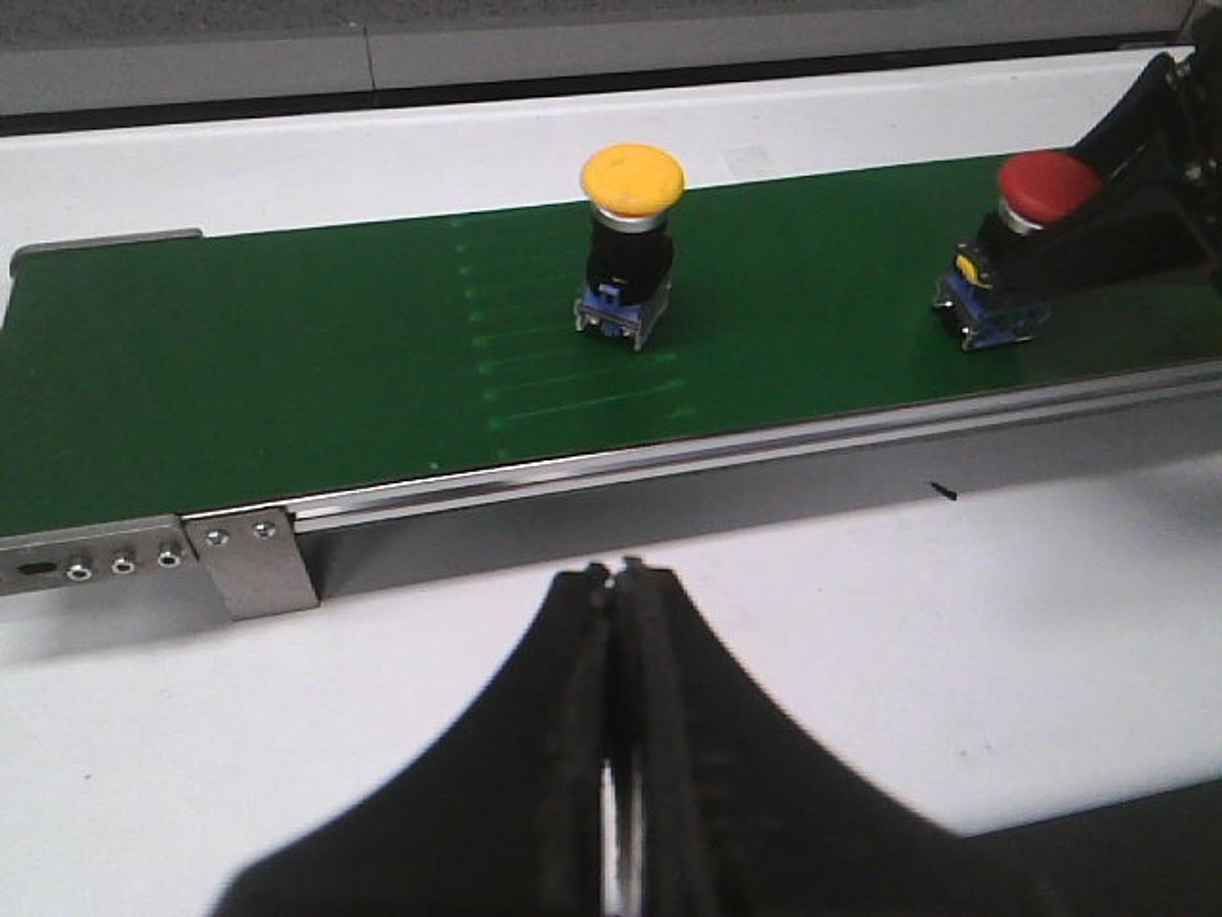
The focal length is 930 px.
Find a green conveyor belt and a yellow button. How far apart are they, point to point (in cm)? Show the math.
Green conveyor belt: at (188, 373), depth ≈ 36.6 cm
Yellow button: at (634, 180), depth ≈ 33.0 cm
Offset in the image plane ≈ 18.5 cm
Depth offset = 36.6 − 33.0 = 3.6 cm
Total distance = √(offset in the image plane² + depth offset²) = √(18.5² + 3.6²) = 18.8 cm
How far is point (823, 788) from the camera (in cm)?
7.1
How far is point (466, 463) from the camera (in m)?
0.344
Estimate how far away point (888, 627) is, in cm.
38.6
